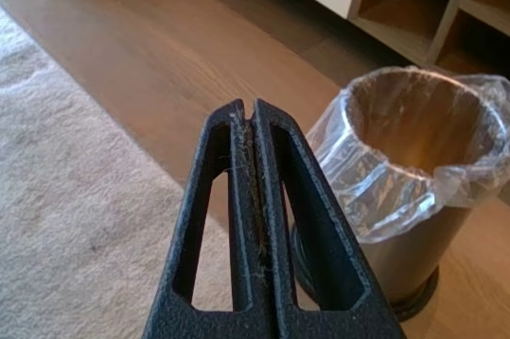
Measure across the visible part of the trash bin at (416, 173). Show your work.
Real size ≈ 20.0 cm
Edges: (324, 111), (470, 210)
Size in the image = √((470 − 324)² + (210 − 111)²) = 176 px
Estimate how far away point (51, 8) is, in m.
1.393
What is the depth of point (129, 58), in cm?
128.8
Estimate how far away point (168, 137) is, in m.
1.135
